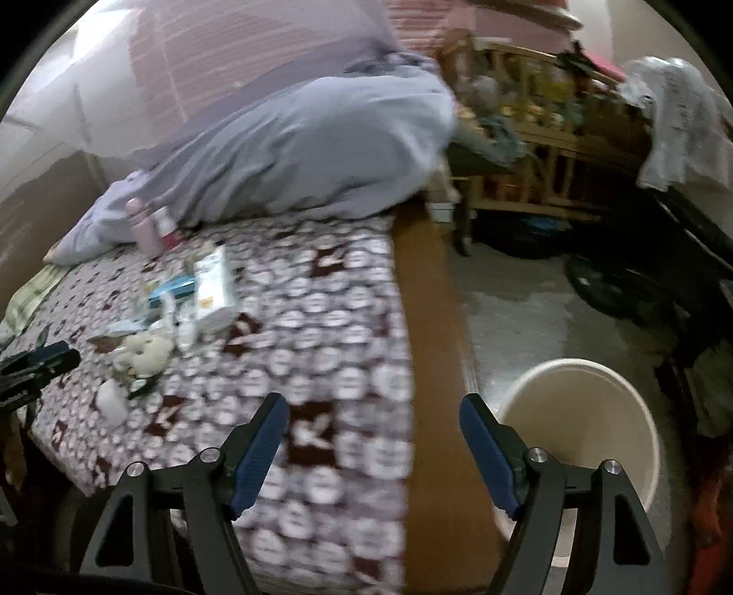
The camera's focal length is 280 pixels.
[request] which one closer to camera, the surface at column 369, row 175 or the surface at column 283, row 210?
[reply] surface at column 369, row 175
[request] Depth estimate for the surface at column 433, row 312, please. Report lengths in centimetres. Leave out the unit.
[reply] 28.0
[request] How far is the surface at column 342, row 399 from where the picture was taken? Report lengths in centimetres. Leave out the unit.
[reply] 21.7
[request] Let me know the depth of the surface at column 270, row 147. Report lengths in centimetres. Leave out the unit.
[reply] 33.0
